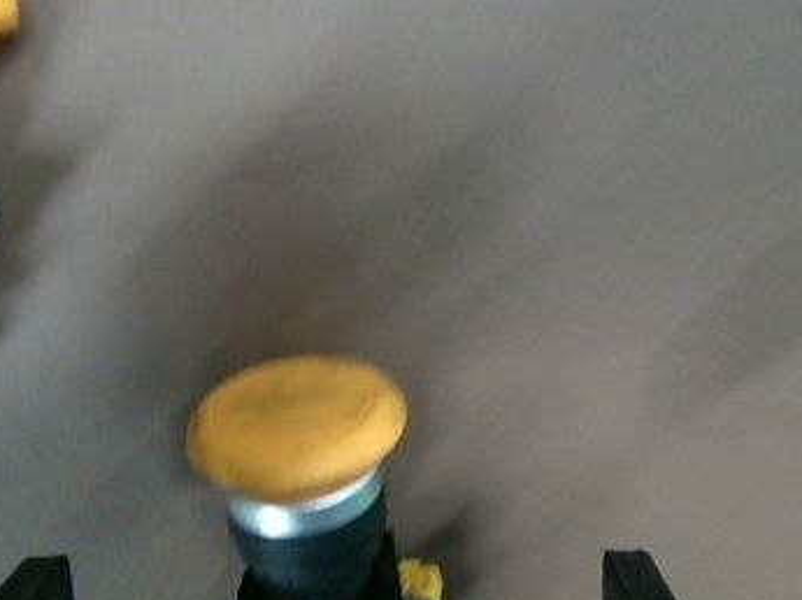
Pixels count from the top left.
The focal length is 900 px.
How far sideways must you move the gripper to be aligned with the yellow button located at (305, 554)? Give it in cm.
left by 0.5 centimeters
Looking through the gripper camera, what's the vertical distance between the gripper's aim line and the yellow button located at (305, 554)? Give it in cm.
up by 0.6 centimeters
